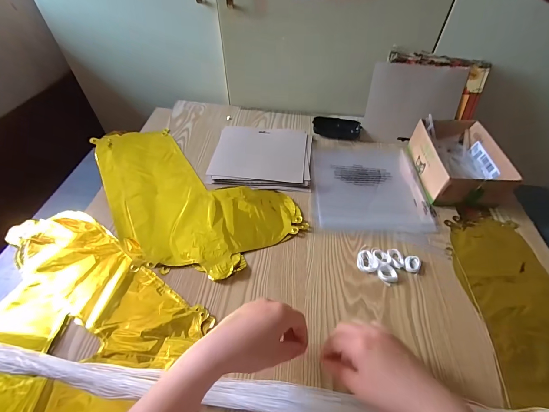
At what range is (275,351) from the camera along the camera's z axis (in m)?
0.28

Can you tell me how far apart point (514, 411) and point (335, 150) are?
19.69 inches

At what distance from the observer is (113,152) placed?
601mm

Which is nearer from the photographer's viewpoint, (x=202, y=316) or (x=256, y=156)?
(x=202, y=316)

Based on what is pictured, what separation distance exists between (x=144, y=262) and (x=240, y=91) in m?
0.49

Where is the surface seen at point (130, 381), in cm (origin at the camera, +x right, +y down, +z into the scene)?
(-16.9, 20.5, 32.5)

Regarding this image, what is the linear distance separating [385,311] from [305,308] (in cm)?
11.3

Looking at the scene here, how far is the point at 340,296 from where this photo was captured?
0.41 meters

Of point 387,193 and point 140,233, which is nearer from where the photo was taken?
point 140,233

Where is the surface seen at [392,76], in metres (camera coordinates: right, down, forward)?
(0.260, -0.284, 0.612)

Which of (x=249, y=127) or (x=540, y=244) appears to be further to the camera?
(x=249, y=127)

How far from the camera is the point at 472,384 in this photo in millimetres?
337

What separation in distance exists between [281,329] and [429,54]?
641mm

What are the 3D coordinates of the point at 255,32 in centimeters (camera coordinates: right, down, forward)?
(-4.3, -39.1, 62.8)

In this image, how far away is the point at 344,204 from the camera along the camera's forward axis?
529 millimetres

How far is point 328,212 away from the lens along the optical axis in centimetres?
51.4

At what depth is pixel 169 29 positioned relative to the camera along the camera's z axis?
2.884 ft

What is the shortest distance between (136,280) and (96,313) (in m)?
0.06

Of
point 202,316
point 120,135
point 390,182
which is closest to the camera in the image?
point 202,316

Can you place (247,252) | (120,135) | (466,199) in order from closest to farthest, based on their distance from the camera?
1. (247,252)
2. (466,199)
3. (120,135)

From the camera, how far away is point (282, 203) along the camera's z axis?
20.31 inches

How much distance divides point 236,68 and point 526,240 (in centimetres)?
68.4

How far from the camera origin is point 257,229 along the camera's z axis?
481 mm
